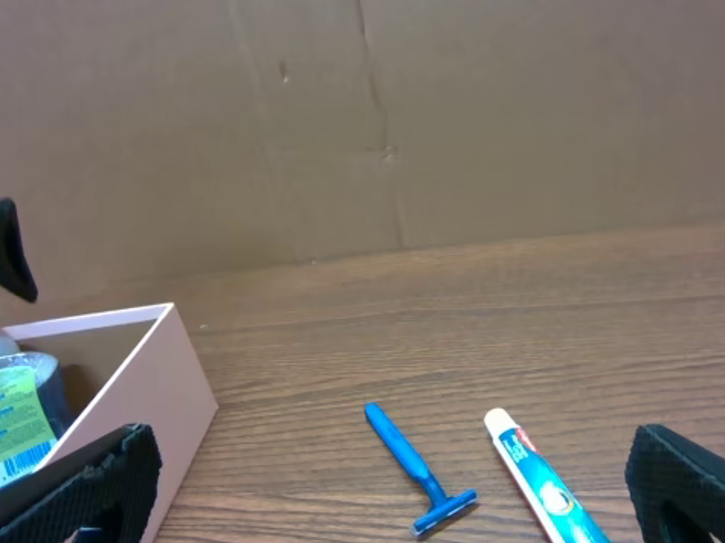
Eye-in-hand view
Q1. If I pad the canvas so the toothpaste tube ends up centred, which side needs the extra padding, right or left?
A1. right

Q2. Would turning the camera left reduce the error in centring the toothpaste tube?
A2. no

